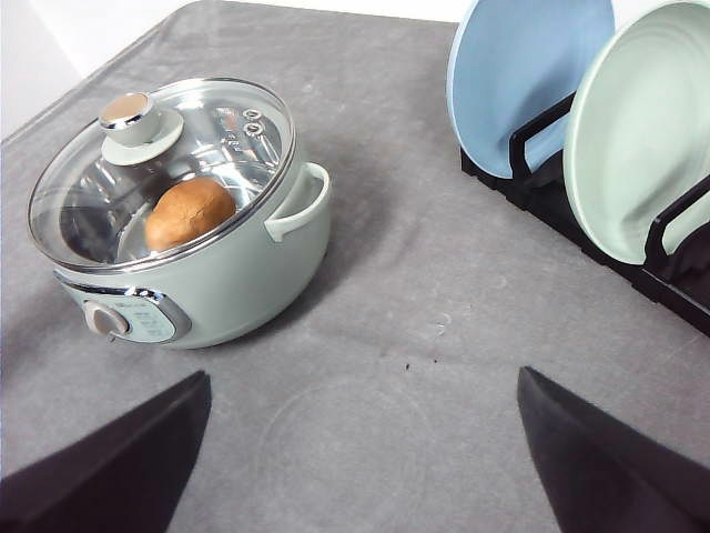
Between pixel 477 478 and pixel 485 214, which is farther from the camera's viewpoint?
pixel 485 214

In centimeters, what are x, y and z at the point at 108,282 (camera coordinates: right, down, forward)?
(-19.5, 1.3, 38.4)

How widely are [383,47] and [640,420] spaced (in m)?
0.61

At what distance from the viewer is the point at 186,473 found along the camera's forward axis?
11.1cm

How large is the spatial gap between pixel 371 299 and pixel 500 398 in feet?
0.49

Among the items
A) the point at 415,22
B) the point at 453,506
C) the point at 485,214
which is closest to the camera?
the point at 453,506

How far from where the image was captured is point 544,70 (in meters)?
0.50

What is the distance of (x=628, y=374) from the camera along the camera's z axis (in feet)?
1.27

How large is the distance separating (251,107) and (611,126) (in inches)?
12.46

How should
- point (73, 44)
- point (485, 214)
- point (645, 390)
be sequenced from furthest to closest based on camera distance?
point (73, 44) > point (485, 214) > point (645, 390)

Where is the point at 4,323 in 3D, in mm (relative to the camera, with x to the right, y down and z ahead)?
(-395, 64, 552)

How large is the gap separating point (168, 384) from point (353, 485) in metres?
0.20

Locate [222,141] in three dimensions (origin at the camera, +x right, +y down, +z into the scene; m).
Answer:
(-0.147, -0.128, 0.520)

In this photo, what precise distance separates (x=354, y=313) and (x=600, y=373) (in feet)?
0.69

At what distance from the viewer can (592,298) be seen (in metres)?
0.43

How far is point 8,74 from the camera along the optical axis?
1.35 meters

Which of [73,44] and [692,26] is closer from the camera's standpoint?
[692,26]

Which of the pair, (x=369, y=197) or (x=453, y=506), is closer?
(x=453, y=506)

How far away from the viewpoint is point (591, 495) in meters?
0.09

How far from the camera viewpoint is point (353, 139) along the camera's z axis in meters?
0.63

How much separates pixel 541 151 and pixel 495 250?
12.2 centimetres

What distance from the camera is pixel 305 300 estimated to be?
490 mm

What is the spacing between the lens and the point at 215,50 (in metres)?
0.85
